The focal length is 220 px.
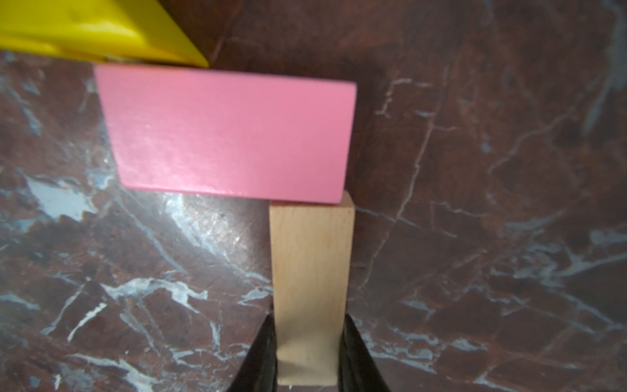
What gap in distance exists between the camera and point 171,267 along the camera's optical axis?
87 millimetres

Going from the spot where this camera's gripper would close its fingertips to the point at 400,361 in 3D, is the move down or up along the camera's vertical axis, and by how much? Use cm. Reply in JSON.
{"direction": "down", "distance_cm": 2.4}

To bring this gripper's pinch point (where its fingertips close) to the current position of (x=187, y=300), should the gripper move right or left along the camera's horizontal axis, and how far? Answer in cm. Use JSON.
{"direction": "left", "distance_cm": 5.1}

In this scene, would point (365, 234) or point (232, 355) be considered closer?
point (365, 234)

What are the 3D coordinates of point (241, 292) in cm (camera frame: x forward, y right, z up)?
(9.2, -2.7, -3.7)

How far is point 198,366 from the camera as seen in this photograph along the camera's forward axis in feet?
0.354

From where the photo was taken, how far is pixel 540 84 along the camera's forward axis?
0.065m

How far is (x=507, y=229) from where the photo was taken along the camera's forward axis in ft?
0.268

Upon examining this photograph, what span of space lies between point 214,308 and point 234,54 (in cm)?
9.1

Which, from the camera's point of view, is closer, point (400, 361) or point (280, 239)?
point (280, 239)

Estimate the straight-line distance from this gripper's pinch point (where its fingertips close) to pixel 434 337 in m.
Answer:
0.060

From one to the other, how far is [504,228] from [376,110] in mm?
65

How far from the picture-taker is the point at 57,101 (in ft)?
0.216

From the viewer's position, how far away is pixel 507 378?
11.2 centimetres

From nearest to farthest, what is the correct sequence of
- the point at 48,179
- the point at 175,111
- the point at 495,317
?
the point at 175,111 < the point at 48,179 < the point at 495,317

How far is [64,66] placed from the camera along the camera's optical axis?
0.206 ft

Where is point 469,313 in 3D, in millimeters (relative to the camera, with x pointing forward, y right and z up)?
(96, 71, -48)

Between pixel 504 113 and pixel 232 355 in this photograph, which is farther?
pixel 232 355

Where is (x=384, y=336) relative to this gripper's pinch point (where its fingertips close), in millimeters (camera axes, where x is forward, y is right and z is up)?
(6, 35, -10)

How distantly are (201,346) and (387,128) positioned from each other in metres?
0.119

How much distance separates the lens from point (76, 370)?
0.109m

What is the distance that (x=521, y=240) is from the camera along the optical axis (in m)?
0.083

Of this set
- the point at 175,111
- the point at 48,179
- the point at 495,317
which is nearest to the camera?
the point at 175,111

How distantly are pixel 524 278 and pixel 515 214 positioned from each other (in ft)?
0.100

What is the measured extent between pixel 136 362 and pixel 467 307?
156 millimetres

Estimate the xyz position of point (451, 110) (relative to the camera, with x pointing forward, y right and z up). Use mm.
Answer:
(67, 44, 24)

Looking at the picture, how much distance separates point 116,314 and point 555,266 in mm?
184
